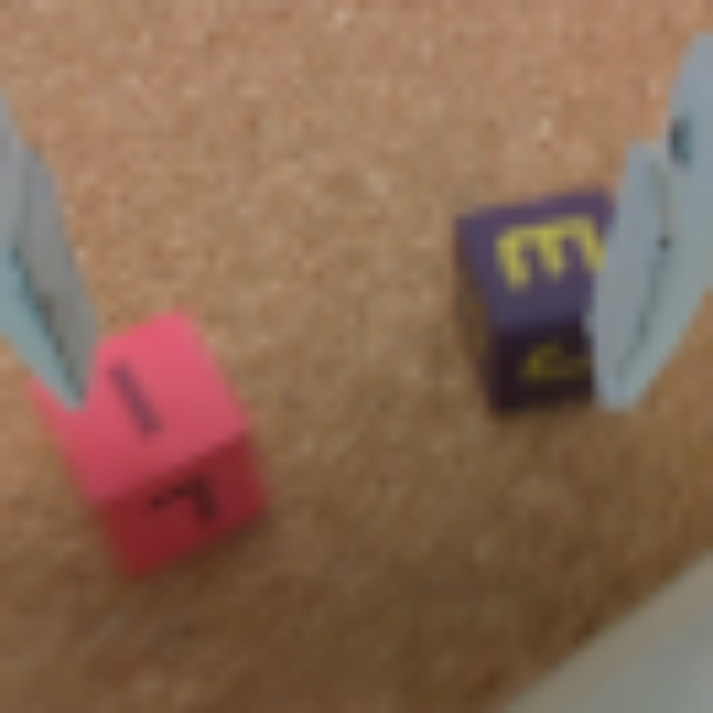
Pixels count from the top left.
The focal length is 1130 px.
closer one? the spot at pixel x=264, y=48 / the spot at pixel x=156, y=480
spot at pixel x=156, y=480
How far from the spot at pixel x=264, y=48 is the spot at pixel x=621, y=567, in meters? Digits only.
0.175
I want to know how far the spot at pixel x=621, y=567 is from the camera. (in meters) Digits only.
0.238
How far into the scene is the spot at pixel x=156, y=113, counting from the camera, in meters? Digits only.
0.308
